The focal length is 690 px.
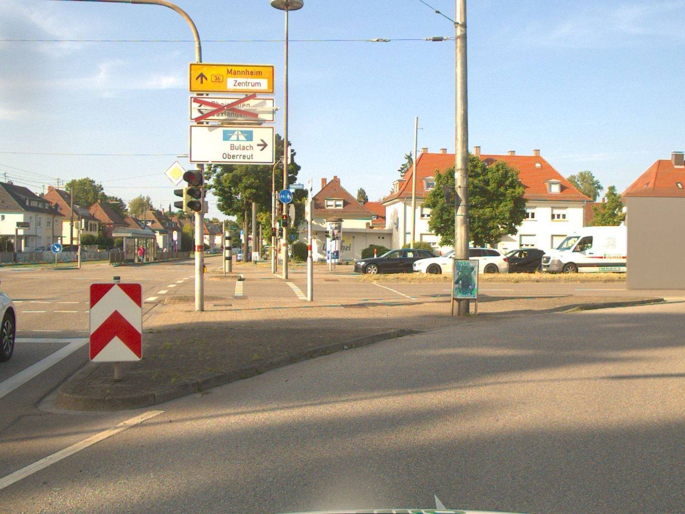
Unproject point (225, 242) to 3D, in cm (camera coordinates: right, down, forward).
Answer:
(-810, -97, 4829)

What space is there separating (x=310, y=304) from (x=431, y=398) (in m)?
11.6

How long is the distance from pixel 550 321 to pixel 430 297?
7256mm

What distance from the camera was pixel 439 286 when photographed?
2680cm

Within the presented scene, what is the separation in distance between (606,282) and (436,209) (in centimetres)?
2822

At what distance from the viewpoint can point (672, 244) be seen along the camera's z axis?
59854 millimetres

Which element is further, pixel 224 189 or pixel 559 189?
pixel 559 189

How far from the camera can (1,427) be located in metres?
5.83

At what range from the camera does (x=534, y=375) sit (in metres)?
8.52

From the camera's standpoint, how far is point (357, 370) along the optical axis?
28.6ft

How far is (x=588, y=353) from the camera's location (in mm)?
10627

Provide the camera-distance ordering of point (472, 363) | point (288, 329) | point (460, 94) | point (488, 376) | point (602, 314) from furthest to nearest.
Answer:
point (602, 314), point (460, 94), point (288, 329), point (472, 363), point (488, 376)

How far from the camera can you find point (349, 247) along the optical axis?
76.6 metres

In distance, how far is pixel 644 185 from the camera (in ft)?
252

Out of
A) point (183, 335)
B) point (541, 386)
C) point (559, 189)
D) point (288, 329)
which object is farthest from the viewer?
point (559, 189)

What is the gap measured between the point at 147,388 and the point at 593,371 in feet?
18.5

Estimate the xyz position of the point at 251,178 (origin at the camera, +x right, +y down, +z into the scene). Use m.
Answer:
(-8.08, -6.66, 62.23)

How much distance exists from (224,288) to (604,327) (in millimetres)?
13975

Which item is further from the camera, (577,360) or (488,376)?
(577,360)

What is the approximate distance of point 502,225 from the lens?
2327 inches

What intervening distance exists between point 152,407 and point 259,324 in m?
6.97

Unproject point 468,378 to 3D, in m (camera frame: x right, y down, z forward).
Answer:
(1.53, 1.41, 8.39)

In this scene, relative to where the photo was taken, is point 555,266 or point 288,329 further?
point 555,266
